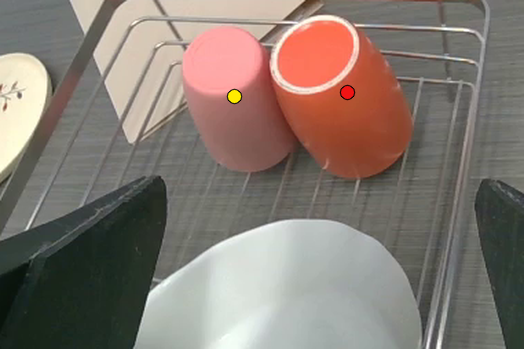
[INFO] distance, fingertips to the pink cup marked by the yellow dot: 20cm
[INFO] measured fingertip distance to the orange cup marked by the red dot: 18cm
